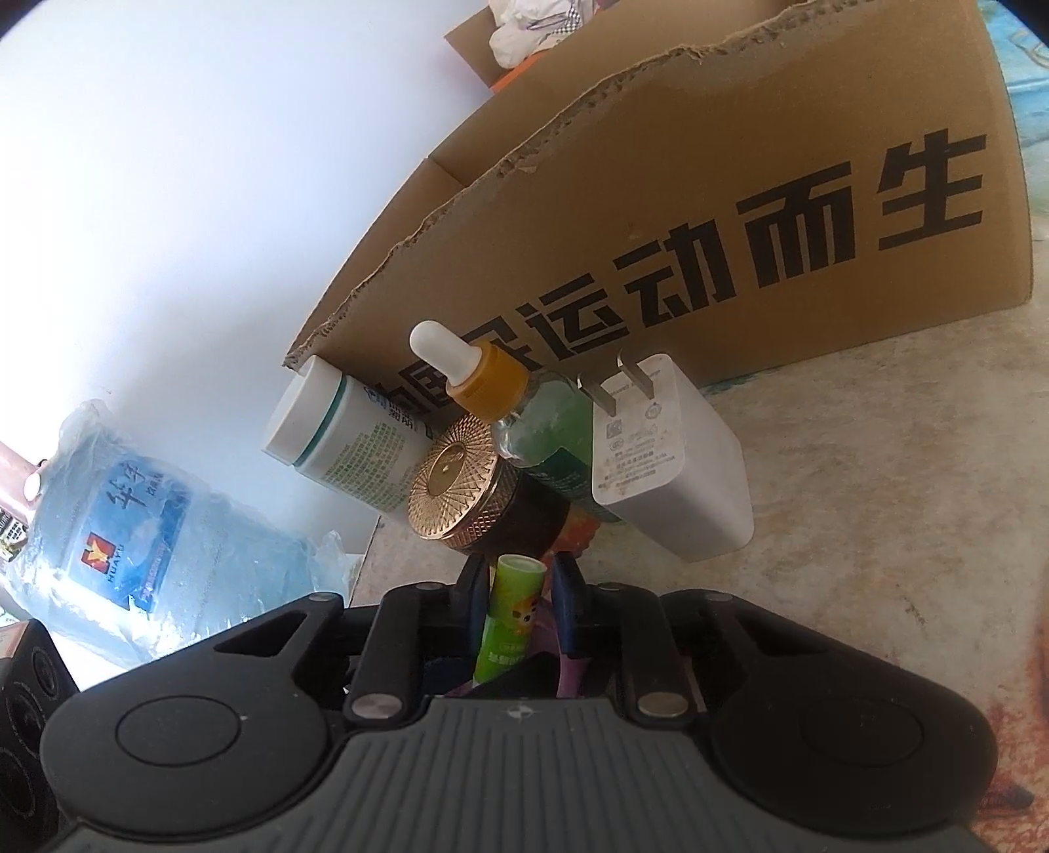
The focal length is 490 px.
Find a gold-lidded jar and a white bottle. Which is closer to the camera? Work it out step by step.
Gold-lidded jar: at (471, 502), depth ≈ 16.8 cm
White bottle: at (333, 428), depth ≈ 19.4 cm
Compare the depths: 16.8 < 19.4
Closer: gold-lidded jar
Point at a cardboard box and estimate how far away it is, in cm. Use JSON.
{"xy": [810, 185], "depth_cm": 8.5}
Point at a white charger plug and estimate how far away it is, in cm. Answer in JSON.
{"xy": [668, 460], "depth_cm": 10.9}
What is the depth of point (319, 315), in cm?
24.4
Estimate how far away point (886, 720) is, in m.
0.04
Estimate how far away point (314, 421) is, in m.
0.19
